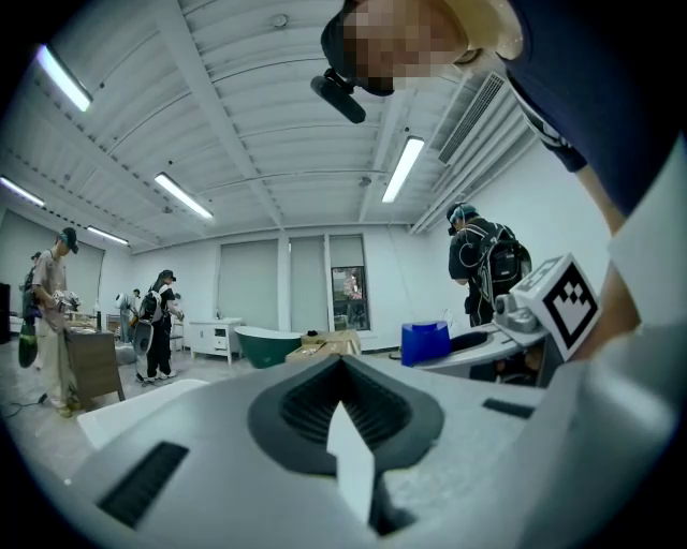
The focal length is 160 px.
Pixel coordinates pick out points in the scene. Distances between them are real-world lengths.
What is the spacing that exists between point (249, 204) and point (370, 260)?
8.728ft

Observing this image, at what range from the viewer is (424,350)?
0.148 metres

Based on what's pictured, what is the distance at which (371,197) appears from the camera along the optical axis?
9.228ft

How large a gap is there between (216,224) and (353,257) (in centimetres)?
324.7

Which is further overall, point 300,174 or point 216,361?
point 216,361

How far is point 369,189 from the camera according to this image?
227.7cm

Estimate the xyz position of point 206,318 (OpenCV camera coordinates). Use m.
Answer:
(-3.042, 0.991, 2.970)

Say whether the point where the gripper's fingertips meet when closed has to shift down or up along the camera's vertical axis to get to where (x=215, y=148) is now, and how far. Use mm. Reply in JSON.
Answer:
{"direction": "up", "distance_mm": 1610}

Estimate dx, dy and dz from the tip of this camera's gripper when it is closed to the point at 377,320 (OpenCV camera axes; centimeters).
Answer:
(72.2, 86.8, 309.5)

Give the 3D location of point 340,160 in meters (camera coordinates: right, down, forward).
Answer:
(-0.010, -1.568, 1.932)

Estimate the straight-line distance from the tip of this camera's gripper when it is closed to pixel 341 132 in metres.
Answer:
2.194

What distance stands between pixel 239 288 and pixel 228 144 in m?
2.852

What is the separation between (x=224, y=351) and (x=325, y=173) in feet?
11.079

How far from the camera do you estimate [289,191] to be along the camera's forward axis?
8.102 ft

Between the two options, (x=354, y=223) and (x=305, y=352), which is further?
(x=354, y=223)

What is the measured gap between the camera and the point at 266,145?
1549mm

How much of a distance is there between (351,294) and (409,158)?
2.621 m

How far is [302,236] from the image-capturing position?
348.8 cm

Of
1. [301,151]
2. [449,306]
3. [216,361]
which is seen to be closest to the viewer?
[301,151]

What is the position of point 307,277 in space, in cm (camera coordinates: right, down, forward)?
(-72.4, 4.2, 339.4)

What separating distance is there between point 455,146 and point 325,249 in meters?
2.838

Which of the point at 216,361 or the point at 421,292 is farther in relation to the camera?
the point at 421,292

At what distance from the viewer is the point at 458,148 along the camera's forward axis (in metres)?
1.356

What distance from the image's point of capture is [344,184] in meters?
2.439

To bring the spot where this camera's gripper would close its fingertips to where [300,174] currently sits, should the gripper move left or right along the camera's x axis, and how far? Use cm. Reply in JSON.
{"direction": "left", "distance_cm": 54.2}

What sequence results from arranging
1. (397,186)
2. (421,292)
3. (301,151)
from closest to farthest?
(301,151) → (397,186) → (421,292)

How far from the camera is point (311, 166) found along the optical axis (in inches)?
79.10
